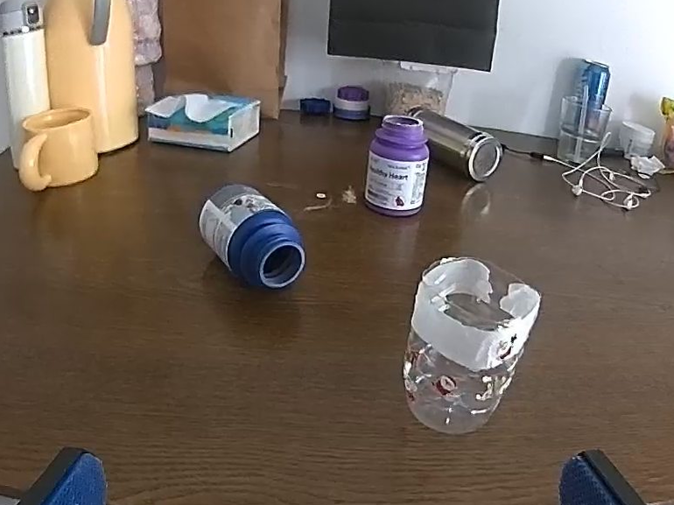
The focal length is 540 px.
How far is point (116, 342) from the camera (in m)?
0.366
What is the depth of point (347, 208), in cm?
57.6
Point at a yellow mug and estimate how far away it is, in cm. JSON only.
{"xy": [59, 160], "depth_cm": 57.0}
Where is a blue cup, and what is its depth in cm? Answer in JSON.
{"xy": [252, 248], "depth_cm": 40.2}
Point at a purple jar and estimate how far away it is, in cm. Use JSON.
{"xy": [396, 169], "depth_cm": 53.8}
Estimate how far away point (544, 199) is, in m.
0.656
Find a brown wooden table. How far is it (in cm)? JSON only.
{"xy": [73, 370], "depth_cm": 33.8}
